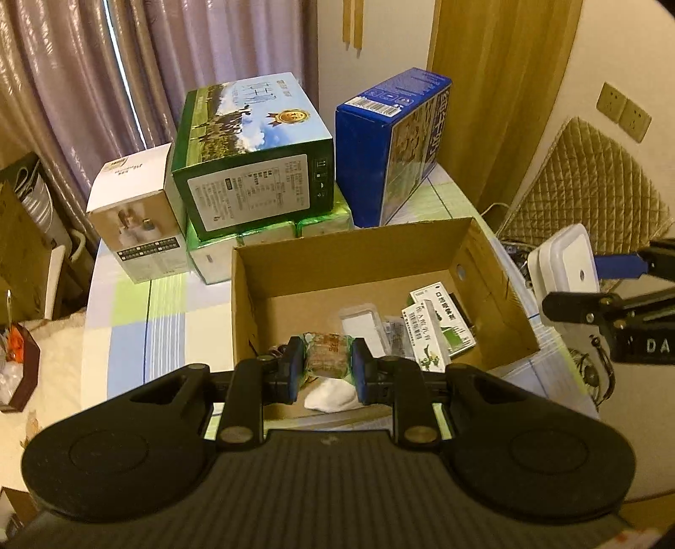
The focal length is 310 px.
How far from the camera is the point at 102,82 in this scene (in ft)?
2.71

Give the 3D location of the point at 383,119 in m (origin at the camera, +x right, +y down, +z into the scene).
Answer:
(0.068, -0.199, 0.382)

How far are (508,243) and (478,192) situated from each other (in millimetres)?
211

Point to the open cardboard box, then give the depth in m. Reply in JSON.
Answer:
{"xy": [270, 270], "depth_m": 0.421}

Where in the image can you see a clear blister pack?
[363,323]

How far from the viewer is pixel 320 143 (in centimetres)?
35.7

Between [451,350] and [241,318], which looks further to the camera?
[451,350]

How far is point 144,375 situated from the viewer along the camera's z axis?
15.49 inches

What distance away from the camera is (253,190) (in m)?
0.38

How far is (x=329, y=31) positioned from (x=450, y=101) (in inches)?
24.92

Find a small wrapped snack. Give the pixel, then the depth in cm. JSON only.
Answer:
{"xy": [328, 354], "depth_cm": 14.8}

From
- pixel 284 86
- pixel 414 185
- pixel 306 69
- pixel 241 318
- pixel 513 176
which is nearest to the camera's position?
pixel 241 318

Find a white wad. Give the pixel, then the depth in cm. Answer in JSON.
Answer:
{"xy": [329, 395], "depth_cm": 36.3}

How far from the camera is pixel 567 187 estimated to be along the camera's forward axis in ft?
2.29

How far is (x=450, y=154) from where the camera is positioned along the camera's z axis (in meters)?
0.74

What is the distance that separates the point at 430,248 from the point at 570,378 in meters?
0.33

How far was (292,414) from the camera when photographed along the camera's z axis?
372 mm

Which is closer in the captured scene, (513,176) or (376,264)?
(376,264)

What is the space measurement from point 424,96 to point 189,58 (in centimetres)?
103.9

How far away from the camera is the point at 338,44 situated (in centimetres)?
88.4

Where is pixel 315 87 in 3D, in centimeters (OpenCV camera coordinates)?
(-7.6, -81.7, 124.7)
